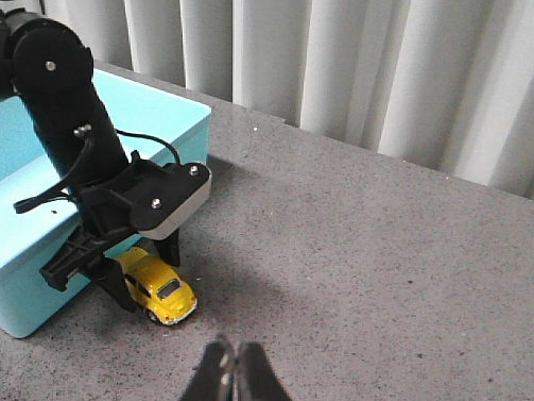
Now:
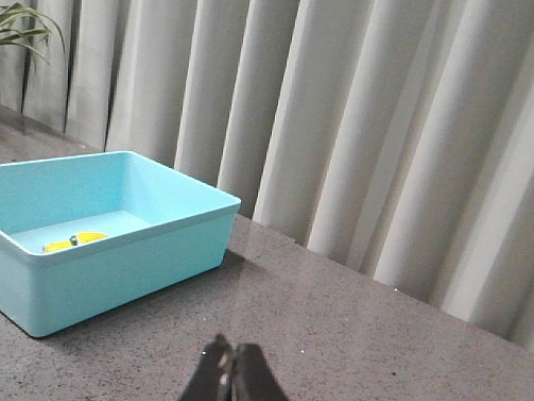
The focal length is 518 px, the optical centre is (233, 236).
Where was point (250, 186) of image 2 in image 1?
[222, 57]
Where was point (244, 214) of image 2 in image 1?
[222, 96]
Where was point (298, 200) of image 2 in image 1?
[280, 71]
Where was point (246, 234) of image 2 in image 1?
[229, 126]
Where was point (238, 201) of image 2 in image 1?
[207, 110]
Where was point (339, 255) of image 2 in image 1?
[336, 129]
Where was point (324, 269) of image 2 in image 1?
[321, 154]
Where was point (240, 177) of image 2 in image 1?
[208, 51]
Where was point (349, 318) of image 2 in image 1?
[356, 217]
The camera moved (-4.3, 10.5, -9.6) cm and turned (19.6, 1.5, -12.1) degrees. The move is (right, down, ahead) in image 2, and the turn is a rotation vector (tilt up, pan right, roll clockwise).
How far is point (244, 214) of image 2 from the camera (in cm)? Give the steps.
In image 1: (222, 96)
Lens distortion: small
Corrected for the turn = (222, 96) rotated by (-19.6, -1.5, 12.1) degrees = (219, 275)
Parallax in y = 275 - 214 = 61 px
Pixels from centre = 275 - 236 = 39 px
Depth = (focal length * move down - pixels from centre * move ahead) / parallax = (518 * 10.5 - 39 * (-9.6)) / 61 = (5439 - (-374.4)) / 61 = 5813.4 / 61 = 95.3 cm
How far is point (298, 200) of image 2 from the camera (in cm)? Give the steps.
In image 1: (280, 71)
Lens distortion: small
Corrected for the turn = (280, 71) rotated by (-19.6, -1.5, 12.1) degrees = (278, 264)
Parallax in y = 264 - 200 = 64 px
Pixels from centre = 264 - 236 = 28 px
Depth = (focal length * move down - pixels from centre * move ahead) / parallax = (518 * 10.5 - 28 * (-9.6)) / 64 = (5439 - (-268.8)) / 64 = 5707.8 / 64 = 89.2 cm
